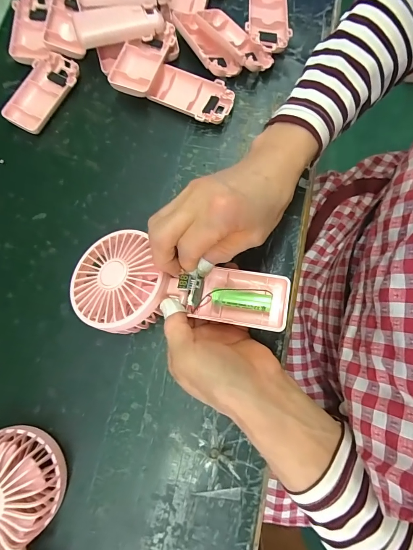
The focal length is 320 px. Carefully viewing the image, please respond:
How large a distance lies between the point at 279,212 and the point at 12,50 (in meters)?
0.37

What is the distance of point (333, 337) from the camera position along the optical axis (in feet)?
1.12

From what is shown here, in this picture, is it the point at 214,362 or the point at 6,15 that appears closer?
the point at 214,362

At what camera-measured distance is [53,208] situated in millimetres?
343

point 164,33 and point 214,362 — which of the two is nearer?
point 214,362

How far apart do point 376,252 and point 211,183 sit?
134mm

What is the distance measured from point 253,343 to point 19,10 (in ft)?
1.52

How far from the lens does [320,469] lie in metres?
0.22

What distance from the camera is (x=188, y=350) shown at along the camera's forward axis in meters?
0.23

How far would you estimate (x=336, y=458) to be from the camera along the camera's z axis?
224mm

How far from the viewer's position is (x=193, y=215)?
0.22 metres

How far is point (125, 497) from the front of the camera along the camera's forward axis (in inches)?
11.37

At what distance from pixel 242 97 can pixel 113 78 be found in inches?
5.55

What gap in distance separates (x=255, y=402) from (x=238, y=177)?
0.15 metres

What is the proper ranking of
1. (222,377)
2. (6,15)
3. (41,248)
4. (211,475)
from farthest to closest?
(6,15), (41,248), (211,475), (222,377)

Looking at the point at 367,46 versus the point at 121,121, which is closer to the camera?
the point at 367,46

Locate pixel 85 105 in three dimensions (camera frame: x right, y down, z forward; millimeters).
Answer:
(-138, -195, 365)

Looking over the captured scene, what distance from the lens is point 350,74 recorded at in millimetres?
236

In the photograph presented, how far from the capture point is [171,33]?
0.35m

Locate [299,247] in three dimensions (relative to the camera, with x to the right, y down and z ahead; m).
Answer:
(0.095, -0.028, 0.320)

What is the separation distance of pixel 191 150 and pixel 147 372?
9.25 inches

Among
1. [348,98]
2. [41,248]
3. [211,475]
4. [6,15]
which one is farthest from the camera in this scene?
[6,15]

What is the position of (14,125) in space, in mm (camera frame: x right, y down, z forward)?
(-212, -167, 359)
